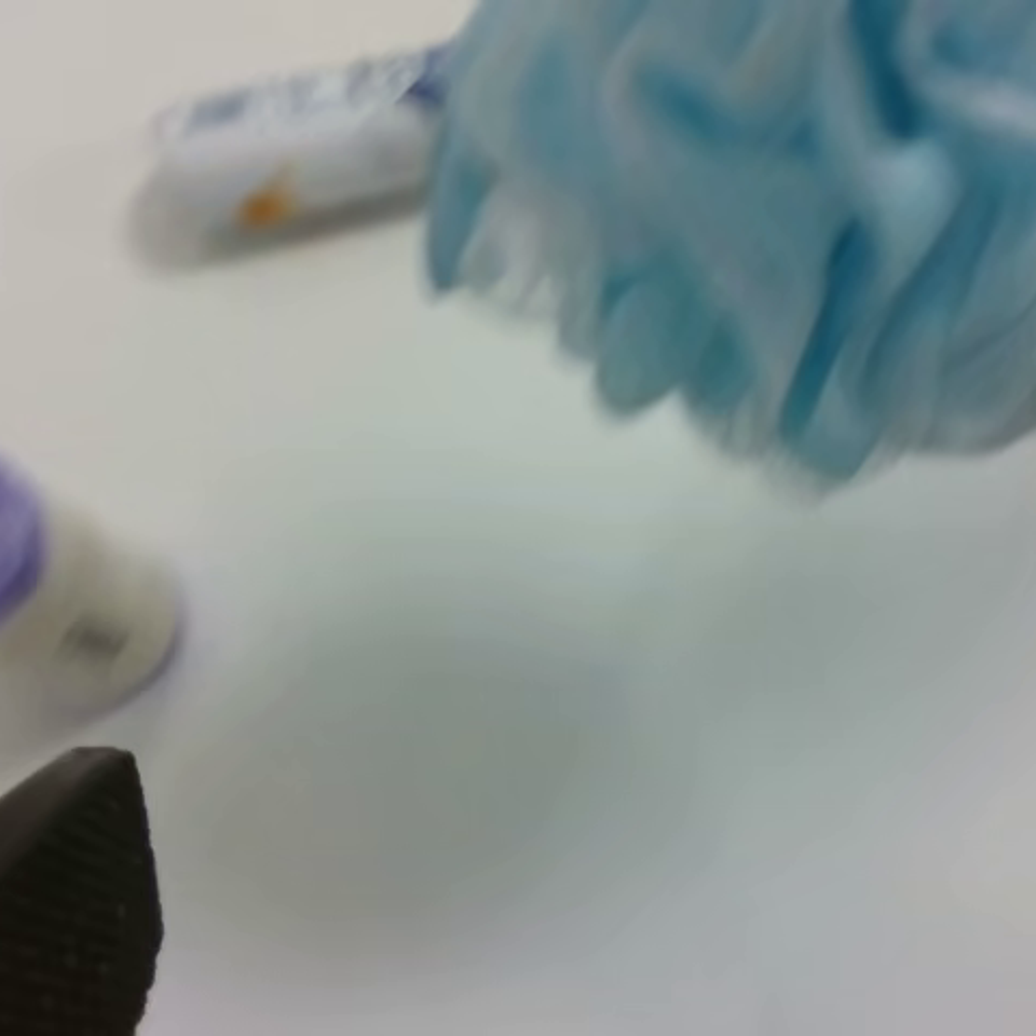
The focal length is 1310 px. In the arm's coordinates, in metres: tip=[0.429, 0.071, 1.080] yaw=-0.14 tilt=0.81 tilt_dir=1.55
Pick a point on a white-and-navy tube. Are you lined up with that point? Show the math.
White-and-navy tube: pixel (298, 152)
Where the gripper would land if lowered vertically: (746, 993)
Gap right in the picture ≈ -0.140 m
Gap up in the picture ≈ 0.288 m
Picture right, in the arm's axes = (cos(yaw), sin(yaw)) = (cos(-0.14), sin(-0.14)) = (0.990, -0.140)
Picture up, in the arm's axes = (-sin(yaw), cos(yaw)) = (0.140, 0.990)
Move = gap right * picture right + gap up * picture up = -0.140 * (0.990, -0.140) + 0.288 * (0.140, 0.990) = (-0.098, 0.305) m
Target = tip + move = (0.429, 0.071) + (-0.098, 0.305) = (0.331, 0.376) m
Distance to move = sqrt((-0.098)^2 + 0.305^2) = 0.320 m
Lined up (within 0.02 m)? 0.320 >= 0.02, so no
